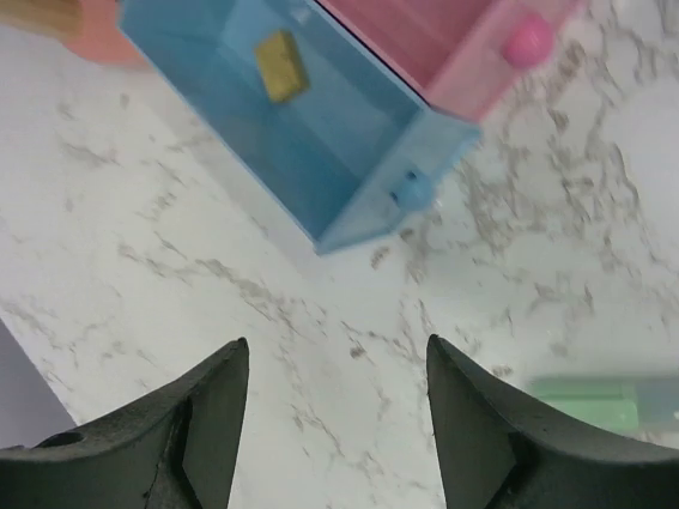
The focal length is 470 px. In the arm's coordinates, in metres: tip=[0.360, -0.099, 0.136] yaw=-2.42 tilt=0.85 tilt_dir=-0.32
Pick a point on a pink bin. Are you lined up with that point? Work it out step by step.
Pink bin: at (431, 49)
Spot straight below the gripper: (452, 288)
Gap right in the picture ≈ -0.013 m
Gap up in the picture ≈ 0.122 m
Picture right, in the arm's axes = (cos(yaw), sin(yaw)) = (cos(-2.42), sin(-2.42)) = (-0.751, -0.661)
Picture up, in the arm's axes = (-sin(yaw), cos(yaw)) = (0.661, -0.751)
Move = gap right * picture right + gap up * picture up = -0.013 * (-0.751, -0.661) + 0.122 * (0.661, -0.751) = (0.090, -0.083) m
Target = tip + move = (0.360, -0.099) + (0.090, -0.083) = (0.450, -0.182) m
Distance to move = sqrt(0.090^2 + (-0.083)^2) = 0.122 m
Lined up (within 0.02 m)? 0.122 >= 0.02, so no
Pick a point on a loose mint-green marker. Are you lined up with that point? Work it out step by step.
Loose mint-green marker: at (623, 404)
Spot straight below the gripper: (452, 288)
Gap right in the picture ≈ 0.084 m
Gap up in the picture ≈ -0.044 m
Picture right, in the arm's axes = (cos(yaw), sin(yaw)) = (cos(-2.42), sin(-2.42)) = (-0.751, -0.661)
Picture up, in the arm's axes = (-sin(yaw), cos(yaw)) = (0.661, -0.751)
Move = gap right * picture right + gap up * picture up = 0.084 * (-0.751, -0.661) + (-0.044) * (0.661, -0.751) = (-0.092, -0.022) m
Target = tip + move = (0.360, -0.099) + (-0.092, -0.022) = (0.268, -0.121) m
Distance to move = sqrt((-0.092)^2 + (-0.022)^2) = 0.095 m
Lined up (within 0.02 m)? 0.095 >= 0.02, so no
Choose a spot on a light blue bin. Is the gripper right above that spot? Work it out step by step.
Light blue bin: at (367, 191)
Spot straight below the gripper: (452, 288)
Gap right in the picture ≈ -0.012 m
Gap up in the picture ≈ 0.050 m
Picture right, in the arm's axes = (cos(yaw), sin(yaw)) = (cos(-2.42), sin(-2.42)) = (-0.751, -0.661)
Picture up, in the arm's axes = (-sin(yaw), cos(yaw)) = (0.661, -0.751)
Move = gap right * picture right + gap up * picture up = -0.012 * (-0.751, -0.661) + 0.050 * (0.661, -0.751) = (0.042, -0.030) m
Target = tip + move = (0.360, -0.099) + (0.042, -0.030) = (0.402, -0.129) m
Distance to move = sqrt(0.042^2 + (-0.030)^2) = 0.052 m
Lined up (within 0.02 m)? 0.052 >= 0.02, so no
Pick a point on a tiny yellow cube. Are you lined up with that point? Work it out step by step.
Tiny yellow cube: at (278, 65)
Spot straight below the gripper: (452, 288)
Gap right in the picture ≈ -0.094 m
Gap up in the picture ≈ 0.122 m
Picture right, in the arm's axes = (cos(yaw), sin(yaw)) = (cos(-2.42), sin(-2.42)) = (-0.751, -0.661)
Picture up, in the arm's axes = (-sin(yaw), cos(yaw)) = (0.661, -0.751)
Move = gap right * picture right + gap up * picture up = -0.094 * (-0.751, -0.661) + 0.122 * (0.661, -0.751) = (0.151, -0.029) m
Target = tip + move = (0.360, -0.099) + (0.151, -0.029) = (0.511, -0.128) m
Distance to move = sqrt(0.151^2 + (-0.029)^2) = 0.154 m
Lined up (within 0.02 m)? 0.154 >= 0.02, so no
